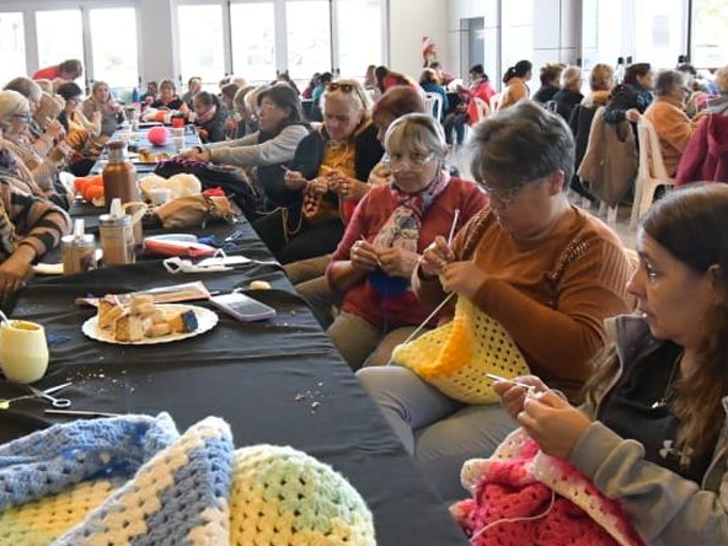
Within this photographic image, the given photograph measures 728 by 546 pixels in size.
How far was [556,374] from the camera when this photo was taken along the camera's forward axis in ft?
7.02

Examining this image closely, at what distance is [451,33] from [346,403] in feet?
44.6

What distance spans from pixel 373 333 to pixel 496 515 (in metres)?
1.26

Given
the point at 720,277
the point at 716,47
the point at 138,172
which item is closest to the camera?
the point at 720,277

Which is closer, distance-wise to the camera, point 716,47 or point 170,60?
point 716,47

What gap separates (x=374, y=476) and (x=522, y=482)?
29 cm

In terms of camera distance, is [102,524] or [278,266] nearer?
[102,524]

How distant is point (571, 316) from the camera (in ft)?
6.96

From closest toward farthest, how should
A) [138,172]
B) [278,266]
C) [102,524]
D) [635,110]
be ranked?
[102,524] < [278,266] < [138,172] < [635,110]

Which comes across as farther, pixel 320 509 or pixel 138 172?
pixel 138 172

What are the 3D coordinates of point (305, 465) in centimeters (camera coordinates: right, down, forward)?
(-7, 21, 105)

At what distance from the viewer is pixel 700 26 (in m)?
11.3

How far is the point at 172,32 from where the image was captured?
13707mm

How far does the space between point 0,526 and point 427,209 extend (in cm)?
192

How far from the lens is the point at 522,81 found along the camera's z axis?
27.7ft

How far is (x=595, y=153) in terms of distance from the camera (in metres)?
7.25

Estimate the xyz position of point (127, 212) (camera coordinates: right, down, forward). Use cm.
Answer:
(-77, -20, 300)

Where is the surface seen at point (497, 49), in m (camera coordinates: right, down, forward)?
(1.83, -3.17, 13.53)

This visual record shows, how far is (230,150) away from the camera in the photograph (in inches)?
182

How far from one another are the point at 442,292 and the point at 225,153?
2.24m

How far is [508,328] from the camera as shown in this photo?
83.7 inches

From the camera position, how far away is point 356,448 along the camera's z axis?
149 cm

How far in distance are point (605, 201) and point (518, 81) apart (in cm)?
156
